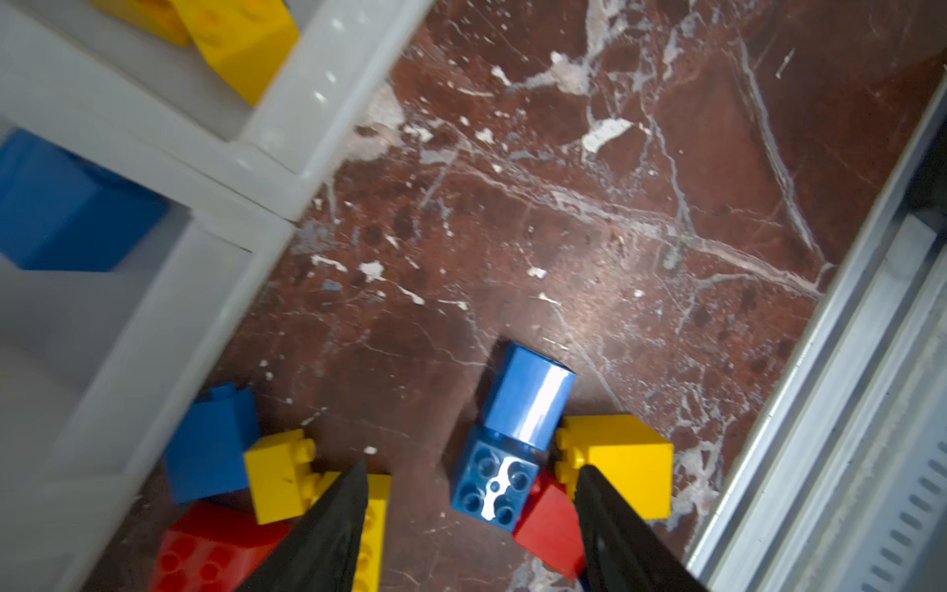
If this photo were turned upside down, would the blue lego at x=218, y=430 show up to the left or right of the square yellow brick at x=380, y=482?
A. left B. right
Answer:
B
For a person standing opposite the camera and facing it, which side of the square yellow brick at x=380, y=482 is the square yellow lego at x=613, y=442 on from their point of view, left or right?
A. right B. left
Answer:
B
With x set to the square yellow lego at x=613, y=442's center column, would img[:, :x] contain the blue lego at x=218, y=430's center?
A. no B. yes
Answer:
B
